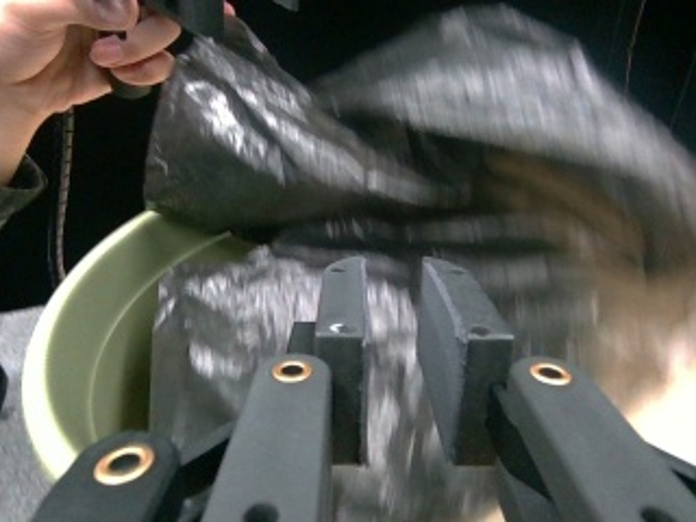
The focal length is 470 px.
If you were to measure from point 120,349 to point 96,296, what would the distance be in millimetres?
27

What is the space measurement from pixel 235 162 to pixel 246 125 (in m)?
0.018

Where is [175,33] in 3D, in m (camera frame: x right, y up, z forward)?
(-0.085, 0.112, 0.230)

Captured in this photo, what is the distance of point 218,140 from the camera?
21.5 cm

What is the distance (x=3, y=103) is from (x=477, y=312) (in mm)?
286

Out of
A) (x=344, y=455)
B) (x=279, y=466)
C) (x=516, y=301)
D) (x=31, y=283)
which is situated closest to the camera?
(x=279, y=466)

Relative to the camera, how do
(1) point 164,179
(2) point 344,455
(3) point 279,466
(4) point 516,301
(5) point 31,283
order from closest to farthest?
(3) point 279,466 < (2) point 344,455 < (4) point 516,301 < (1) point 164,179 < (5) point 31,283

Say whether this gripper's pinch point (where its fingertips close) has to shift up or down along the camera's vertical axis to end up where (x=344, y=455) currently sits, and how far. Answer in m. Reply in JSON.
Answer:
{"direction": "down", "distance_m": 0.023}

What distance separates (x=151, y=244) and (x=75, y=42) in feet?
0.386

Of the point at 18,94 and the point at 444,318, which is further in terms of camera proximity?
the point at 18,94

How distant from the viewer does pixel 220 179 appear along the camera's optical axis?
0.729 feet

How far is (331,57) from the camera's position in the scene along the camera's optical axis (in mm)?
1175

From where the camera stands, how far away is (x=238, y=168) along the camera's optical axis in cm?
21.6

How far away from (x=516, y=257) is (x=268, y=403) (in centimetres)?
14.8

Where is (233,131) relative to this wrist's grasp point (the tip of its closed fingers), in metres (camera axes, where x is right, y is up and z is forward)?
(-0.060, 0.068, 0.102)

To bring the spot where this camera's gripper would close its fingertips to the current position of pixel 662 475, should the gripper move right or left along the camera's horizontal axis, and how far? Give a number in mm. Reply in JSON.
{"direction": "right", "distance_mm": 27}

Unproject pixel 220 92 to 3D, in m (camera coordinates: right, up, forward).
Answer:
(-0.059, 0.079, 0.219)

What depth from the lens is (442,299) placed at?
0.089m

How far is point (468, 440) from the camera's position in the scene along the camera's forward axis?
79 mm

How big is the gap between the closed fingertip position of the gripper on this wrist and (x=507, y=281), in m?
0.090

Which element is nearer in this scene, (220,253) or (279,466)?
(279,466)

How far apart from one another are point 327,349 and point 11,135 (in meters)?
0.283

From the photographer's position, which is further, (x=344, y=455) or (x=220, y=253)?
(x=220, y=253)

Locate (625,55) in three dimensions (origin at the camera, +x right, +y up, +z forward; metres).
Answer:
(0.790, 0.586, 1.342)

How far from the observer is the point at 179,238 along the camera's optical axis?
0.250m

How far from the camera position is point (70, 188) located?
1102mm

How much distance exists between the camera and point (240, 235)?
25.2cm
